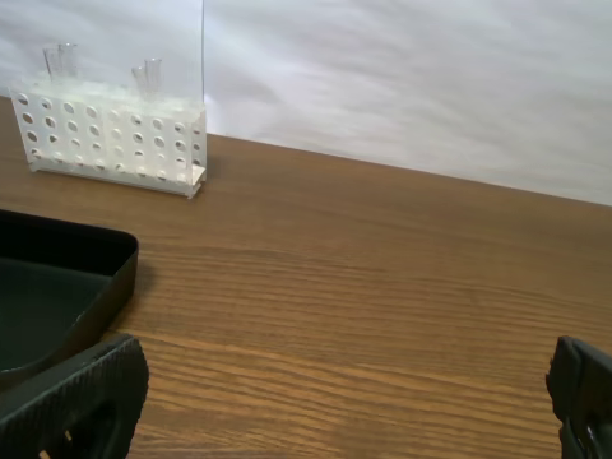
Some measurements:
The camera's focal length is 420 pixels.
The forward distance from the fingertips along the gripper's axis to the rack seen at (112, 134) is 14 inches.
The rack seen at (112, 134) lies to the gripper's left.
